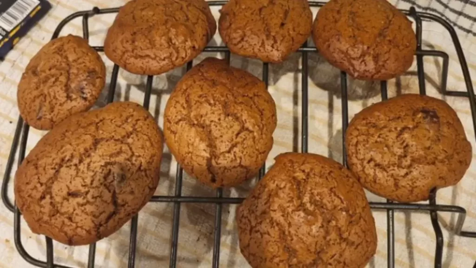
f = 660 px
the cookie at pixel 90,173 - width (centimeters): 9.2
